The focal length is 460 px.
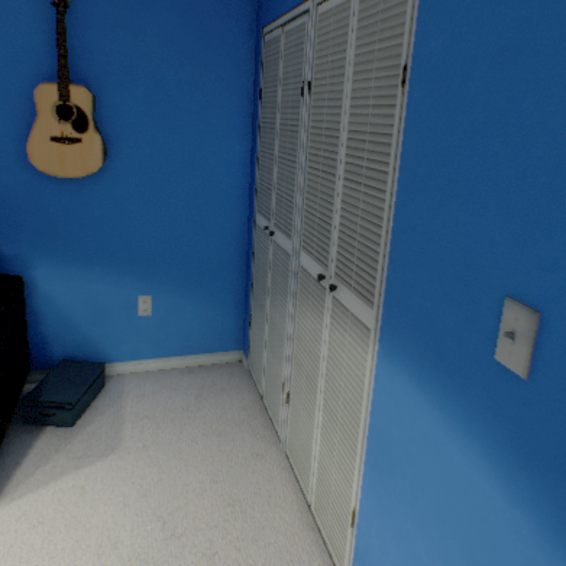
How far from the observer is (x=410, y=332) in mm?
1211

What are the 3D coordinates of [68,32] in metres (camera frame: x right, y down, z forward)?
(-1.10, -1.29, 2.29)

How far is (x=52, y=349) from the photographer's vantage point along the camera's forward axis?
112 inches

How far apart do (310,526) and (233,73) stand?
2318mm

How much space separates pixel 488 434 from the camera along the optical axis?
3.16 ft

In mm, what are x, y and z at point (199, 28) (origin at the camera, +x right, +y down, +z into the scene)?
(-463, -1421, 2451)

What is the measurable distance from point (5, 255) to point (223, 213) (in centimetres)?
122

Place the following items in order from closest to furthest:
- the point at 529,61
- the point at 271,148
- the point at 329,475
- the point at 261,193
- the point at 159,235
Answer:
1. the point at 529,61
2. the point at 329,475
3. the point at 271,148
4. the point at 261,193
5. the point at 159,235

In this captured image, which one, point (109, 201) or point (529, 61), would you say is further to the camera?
point (109, 201)

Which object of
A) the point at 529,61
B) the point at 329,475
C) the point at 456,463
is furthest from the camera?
the point at 329,475

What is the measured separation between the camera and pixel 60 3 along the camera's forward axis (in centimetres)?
216

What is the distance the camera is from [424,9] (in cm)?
104

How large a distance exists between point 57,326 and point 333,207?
197 cm

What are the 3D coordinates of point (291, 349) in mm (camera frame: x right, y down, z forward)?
(46, 298, 2214)

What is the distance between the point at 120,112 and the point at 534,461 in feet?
8.10

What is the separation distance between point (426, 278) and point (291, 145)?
117 centimetres

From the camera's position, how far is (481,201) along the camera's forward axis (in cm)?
92

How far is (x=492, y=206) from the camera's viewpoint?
891 millimetres

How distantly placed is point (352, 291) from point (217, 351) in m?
1.81

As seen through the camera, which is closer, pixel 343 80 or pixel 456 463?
pixel 456 463

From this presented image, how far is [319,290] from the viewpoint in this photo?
1.84 meters

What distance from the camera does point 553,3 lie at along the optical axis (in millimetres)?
714

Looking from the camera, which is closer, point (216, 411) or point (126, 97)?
point (126, 97)
